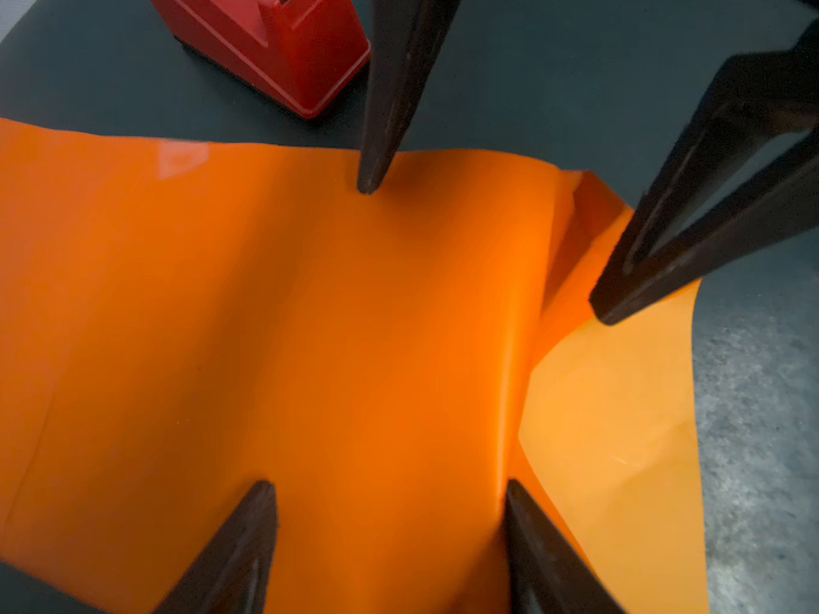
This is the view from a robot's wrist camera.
Q1. With 12 o'clock as straight ahead, which is closer to the direction of the red tape dispenser located at (259, 8) for a viewer at the camera looking where it looks: 3 o'clock or 9 o'clock?
A1. 9 o'clock

Q2. After a horizontal flip of this frame, like a selfie preview, where would the red tape dispenser located at (259, 8) appear: left or right?
A2. right

